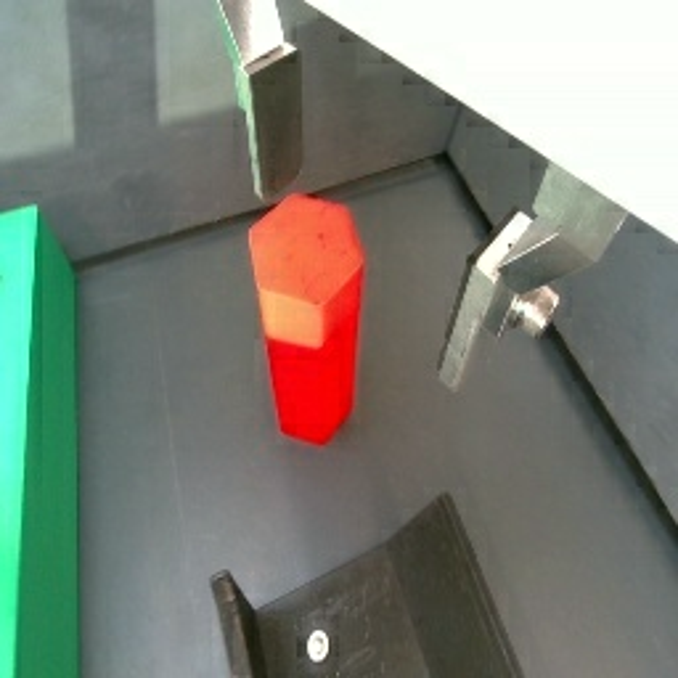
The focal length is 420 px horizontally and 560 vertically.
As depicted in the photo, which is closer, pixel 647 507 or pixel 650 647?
pixel 650 647

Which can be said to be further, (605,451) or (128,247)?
(128,247)

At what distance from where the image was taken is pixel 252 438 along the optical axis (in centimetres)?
24.8

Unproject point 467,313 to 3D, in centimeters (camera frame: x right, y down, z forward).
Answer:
(3.7, -0.6, 11.2)

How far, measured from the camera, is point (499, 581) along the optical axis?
0.215m

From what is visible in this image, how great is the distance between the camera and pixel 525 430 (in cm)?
25.2

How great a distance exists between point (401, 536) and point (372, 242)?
0.557 feet

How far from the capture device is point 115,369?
26.7 cm

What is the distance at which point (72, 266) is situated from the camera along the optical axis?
0.972ft

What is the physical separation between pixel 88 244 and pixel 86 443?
0.113 metres

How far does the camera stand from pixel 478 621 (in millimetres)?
178

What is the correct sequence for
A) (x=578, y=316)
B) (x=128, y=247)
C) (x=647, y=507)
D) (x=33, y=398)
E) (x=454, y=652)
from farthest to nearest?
(x=128, y=247) > (x=578, y=316) > (x=647, y=507) > (x=33, y=398) > (x=454, y=652)

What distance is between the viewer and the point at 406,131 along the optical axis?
340mm

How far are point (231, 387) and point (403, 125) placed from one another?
21.1 centimetres

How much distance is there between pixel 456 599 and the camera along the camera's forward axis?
0.610 feet

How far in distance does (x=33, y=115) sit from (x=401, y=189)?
10.51 inches

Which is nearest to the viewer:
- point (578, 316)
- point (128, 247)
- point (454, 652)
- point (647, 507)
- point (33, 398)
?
point (454, 652)

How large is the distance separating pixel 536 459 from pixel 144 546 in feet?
0.738

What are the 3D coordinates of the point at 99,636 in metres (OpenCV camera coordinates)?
(-0.114, 0.109, 0.202)

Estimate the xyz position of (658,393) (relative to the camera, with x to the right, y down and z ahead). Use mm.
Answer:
(185, 22, 232)

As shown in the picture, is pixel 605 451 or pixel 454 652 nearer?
pixel 454 652

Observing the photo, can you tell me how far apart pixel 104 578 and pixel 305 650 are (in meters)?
0.109

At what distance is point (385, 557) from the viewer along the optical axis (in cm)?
21.4
